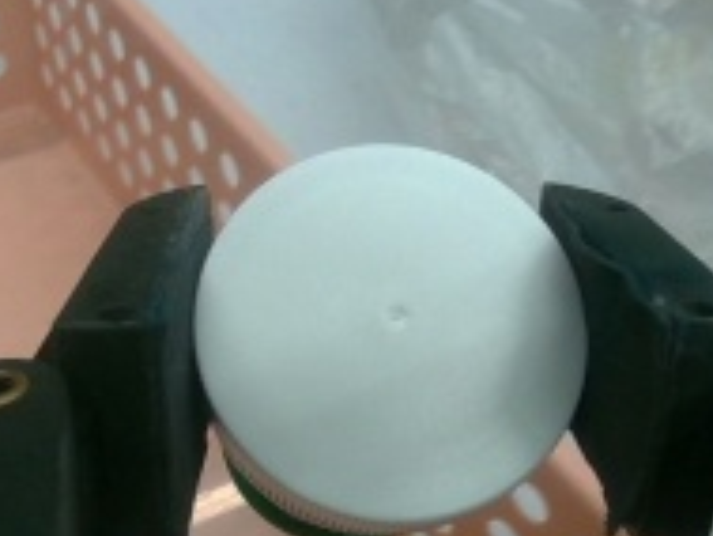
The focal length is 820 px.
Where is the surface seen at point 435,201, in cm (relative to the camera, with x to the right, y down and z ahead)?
(0.8, -0.7, 8.9)

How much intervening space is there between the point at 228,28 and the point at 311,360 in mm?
302

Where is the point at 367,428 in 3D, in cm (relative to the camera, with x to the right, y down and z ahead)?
(0.1, 1.7, 8.5)

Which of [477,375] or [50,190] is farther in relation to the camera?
[50,190]

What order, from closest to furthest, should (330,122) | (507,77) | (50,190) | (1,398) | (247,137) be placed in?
(1,398), (247,137), (507,77), (50,190), (330,122)

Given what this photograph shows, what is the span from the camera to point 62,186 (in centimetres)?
28.3

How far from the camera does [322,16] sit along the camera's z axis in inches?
14.64

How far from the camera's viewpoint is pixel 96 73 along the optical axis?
250 mm

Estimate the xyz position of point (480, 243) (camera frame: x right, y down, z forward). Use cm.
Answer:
(1.3, -0.3, 8.8)

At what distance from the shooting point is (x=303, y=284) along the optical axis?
8.4 cm

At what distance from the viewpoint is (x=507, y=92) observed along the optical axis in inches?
8.49

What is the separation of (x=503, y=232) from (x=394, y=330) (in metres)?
0.016

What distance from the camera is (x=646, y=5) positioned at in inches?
8.05

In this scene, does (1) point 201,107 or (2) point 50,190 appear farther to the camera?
(2) point 50,190

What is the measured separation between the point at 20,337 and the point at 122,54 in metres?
0.088

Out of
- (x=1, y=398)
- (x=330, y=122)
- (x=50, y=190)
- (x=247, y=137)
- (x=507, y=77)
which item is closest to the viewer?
(x=1, y=398)

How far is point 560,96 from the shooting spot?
0.209 m

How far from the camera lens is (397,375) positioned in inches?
3.39

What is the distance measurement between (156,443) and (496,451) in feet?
0.115

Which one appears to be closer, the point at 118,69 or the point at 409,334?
the point at 409,334

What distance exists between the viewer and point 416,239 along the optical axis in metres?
0.087

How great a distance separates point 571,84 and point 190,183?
0.102 metres

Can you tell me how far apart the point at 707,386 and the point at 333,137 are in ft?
0.859
